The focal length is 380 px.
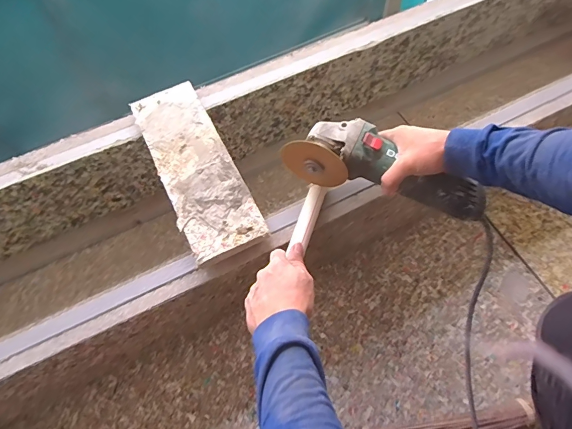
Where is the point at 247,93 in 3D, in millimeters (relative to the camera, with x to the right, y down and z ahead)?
(-71, -221, 699)

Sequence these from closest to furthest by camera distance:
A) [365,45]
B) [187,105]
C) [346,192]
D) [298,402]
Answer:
1. [298,402]
2. [346,192]
3. [187,105]
4. [365,45]

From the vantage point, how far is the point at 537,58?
97.9 centimetres

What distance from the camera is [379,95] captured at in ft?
2.938

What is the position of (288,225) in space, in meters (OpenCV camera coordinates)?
(0.004, 0.017, 0.574)

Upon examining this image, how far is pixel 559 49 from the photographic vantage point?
0.996 metres

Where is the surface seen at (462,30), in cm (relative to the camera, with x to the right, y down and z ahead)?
(39.0, -40.8, 85.0)

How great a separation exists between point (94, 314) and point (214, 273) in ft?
0.556

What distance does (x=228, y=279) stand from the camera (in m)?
0.575

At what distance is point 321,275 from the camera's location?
743 millimetres

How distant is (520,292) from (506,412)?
0.746 ft

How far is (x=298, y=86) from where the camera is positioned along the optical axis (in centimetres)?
74.6

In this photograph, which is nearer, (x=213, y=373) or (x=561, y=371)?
(x=561, y=371)

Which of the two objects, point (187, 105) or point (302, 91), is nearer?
point (187, 105)

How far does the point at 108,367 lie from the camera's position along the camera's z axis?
0.633 m

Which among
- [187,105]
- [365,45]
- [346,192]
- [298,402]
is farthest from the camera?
[365,45]

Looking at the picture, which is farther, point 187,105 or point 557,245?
point 557,245

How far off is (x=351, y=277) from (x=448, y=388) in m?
0.246

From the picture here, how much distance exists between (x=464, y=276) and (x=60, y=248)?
803mm

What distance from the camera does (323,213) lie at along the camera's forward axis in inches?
22.83

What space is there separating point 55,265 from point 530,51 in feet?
4.026

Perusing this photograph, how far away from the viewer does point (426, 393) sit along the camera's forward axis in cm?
65.2

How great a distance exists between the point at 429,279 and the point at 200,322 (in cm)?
43.8
